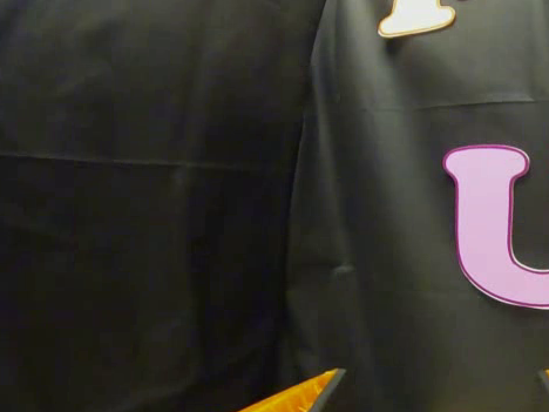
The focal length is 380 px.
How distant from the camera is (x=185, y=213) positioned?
22.88 inches

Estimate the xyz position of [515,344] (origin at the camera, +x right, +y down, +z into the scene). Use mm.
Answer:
(375, 272, 480)

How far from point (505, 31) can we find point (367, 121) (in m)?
0.324

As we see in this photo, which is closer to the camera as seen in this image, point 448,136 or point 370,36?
point 448,136

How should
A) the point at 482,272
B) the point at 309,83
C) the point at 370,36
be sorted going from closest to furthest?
the point at 482,272
the point at 370,36
the point at 309,83

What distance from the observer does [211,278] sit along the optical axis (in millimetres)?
623

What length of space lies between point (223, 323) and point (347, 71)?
1.977 ft

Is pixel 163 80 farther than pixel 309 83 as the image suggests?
No

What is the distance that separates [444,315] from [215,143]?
0.517 meters

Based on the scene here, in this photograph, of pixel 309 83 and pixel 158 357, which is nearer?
pixel 158 357

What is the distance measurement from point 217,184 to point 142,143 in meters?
0.163

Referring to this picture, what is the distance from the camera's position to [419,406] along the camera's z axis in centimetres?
65.7

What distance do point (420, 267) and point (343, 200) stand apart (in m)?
0.222

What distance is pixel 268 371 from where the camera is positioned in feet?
2.375

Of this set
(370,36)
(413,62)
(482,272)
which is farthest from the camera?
(370,36)

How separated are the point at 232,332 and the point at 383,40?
0.696 metres

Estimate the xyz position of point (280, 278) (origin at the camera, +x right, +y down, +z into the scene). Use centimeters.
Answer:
(0.7, 16.6, 75.8)

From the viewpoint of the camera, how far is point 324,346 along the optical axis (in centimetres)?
78.4

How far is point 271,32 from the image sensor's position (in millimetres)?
665

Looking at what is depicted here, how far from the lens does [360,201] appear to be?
27.75 inches

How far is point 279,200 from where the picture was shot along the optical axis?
0.743 meters

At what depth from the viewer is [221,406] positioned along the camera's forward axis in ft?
2.010

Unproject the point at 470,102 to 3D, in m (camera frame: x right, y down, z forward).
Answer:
(0.311, -0.202, 0.531)
